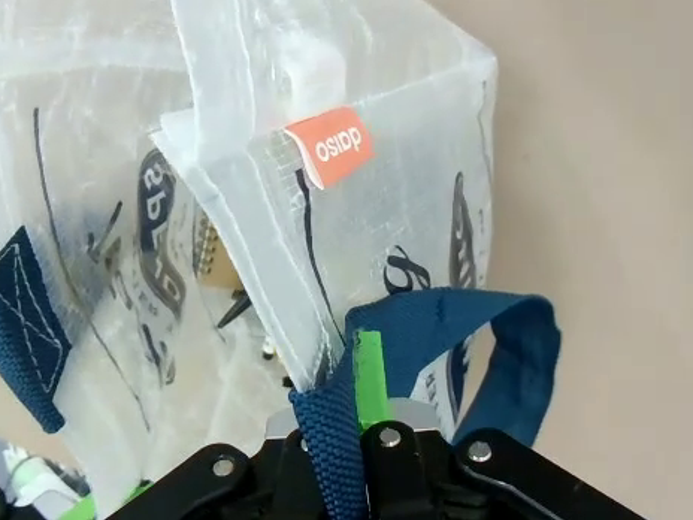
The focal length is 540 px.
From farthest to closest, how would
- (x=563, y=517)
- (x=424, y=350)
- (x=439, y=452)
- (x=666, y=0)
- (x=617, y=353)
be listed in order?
(x=617, y=353) → (x=666, y=0) → (x=424, y=350) → (x=439, y=452) → (x=563, y=517)

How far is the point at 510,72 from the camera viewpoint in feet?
1.136

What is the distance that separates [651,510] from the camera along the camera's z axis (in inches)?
17.09

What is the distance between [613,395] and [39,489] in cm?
81.8

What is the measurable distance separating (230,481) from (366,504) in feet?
0.084

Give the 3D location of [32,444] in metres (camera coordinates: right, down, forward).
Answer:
(-0.359, 0.218, 0.528)

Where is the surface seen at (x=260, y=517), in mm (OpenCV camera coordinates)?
(-16, 49, 95)

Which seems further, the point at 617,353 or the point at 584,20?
the point at 617,353

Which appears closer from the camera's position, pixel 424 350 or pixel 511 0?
pixel 424 350

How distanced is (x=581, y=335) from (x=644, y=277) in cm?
6.7

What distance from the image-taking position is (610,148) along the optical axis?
35.1 centimetres

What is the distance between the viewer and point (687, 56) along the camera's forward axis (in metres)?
0.320

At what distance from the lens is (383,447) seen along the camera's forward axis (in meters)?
0.103

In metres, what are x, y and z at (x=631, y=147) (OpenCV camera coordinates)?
(0.206, -0.079, 0.348)

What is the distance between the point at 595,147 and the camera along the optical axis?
35.2 centimetres

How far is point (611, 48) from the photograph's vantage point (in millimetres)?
329

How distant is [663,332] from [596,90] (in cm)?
19.7

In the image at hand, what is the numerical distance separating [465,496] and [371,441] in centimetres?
2.2

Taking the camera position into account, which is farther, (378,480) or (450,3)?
(450,3)

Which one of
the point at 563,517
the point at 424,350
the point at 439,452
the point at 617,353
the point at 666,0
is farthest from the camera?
the point at 617,353

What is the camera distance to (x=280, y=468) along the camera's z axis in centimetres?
9.9

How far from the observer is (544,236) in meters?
0.377

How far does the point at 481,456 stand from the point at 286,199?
65 mm
